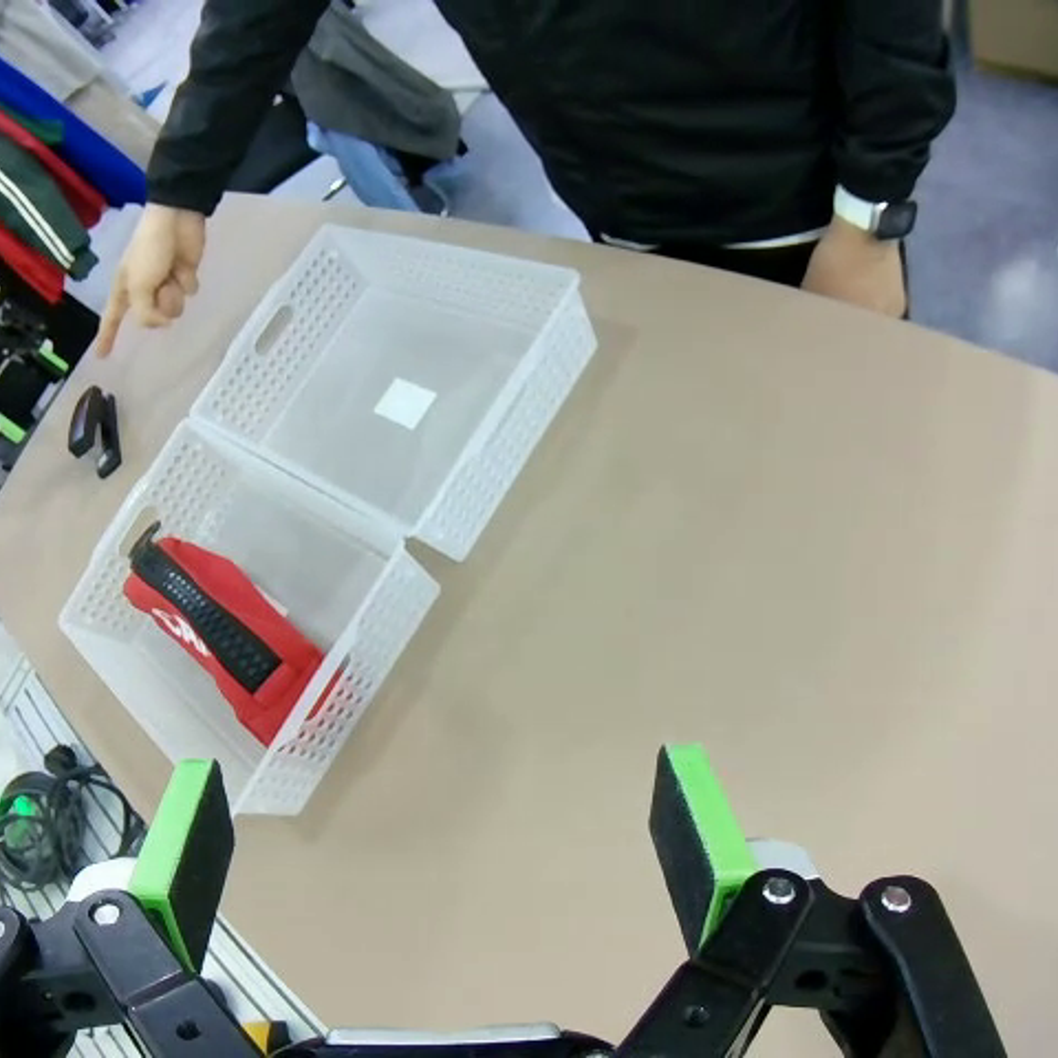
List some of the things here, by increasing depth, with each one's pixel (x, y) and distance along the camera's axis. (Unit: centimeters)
red pouch: [261, 662], 49.6 cm
black wristwatch: [898, 219], 49.8 cm
white plastic basket: [351, 587], 59.3 cm
white plastic basket: [408, 382], 65.0 cm
clear plastic bin: [386, 391], 66.1 cm
blue garment: [371, 170], 205.3 cm

